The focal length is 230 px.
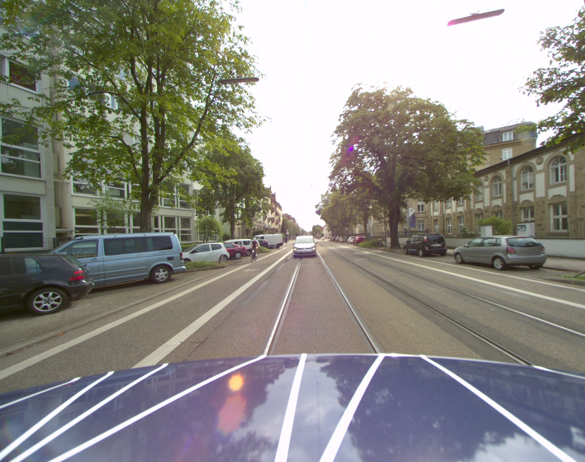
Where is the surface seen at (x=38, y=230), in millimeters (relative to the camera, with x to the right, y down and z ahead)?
(-13355, 10, 13000)

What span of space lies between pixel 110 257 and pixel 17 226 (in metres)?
8.80

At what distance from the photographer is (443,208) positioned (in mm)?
31139

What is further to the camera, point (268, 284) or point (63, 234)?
point (63, 234)

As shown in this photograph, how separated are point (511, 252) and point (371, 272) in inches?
217

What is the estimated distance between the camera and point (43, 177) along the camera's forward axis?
1324cm

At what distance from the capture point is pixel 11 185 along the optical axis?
1225 cm

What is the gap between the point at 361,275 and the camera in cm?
945

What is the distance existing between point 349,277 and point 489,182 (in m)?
23.9

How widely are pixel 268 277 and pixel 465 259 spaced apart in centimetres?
986

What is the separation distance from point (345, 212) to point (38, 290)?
4752 centimetres

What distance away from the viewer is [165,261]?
30.0 ft

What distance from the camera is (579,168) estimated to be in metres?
14.9

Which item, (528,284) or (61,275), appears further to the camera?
(528,284)

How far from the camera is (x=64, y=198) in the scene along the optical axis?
16998 mm

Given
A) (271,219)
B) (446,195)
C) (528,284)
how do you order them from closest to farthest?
1. (528,284)
2. (446,195)
3. (271,219)

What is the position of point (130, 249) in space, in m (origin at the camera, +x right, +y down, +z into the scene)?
(-5.76, 0.68, 8.57)

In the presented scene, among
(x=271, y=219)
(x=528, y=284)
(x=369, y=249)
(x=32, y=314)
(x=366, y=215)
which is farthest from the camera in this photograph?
(x=271, y=219)

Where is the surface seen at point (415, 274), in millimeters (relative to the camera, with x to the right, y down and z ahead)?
(5100, 1789, 9166)

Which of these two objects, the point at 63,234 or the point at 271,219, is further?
the point at 271,219

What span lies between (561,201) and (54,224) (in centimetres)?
3315

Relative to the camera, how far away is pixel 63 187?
17034mm

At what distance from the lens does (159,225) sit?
945 inches
